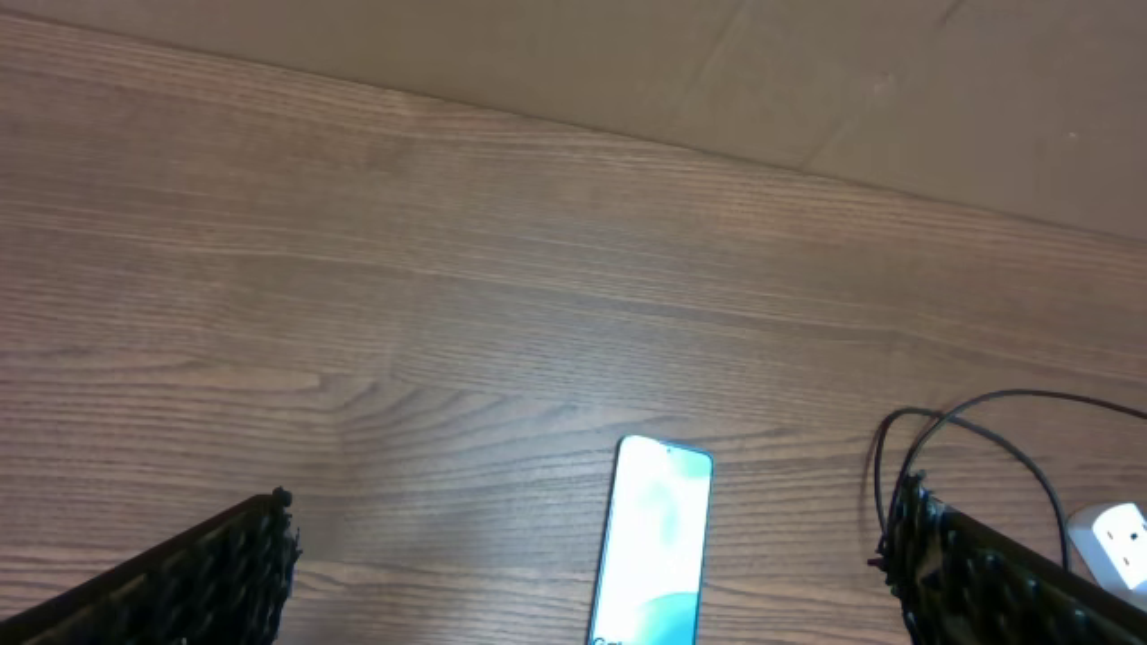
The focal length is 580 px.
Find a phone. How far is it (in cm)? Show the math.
Pixel: (647, 601)
Edge pixels: (604, 538), (701, 553)
Span in the image = √((701 − 604)² + (553 − 538)²) = 98 px
Actual span ≈ 7.4 cm
Depth = focal length × actual span ÷ span in the image = 580 × 7.4 ÷ 98 = 43.8 cm
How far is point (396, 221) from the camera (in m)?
0.464
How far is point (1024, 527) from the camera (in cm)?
50.2
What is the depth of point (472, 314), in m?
0.453
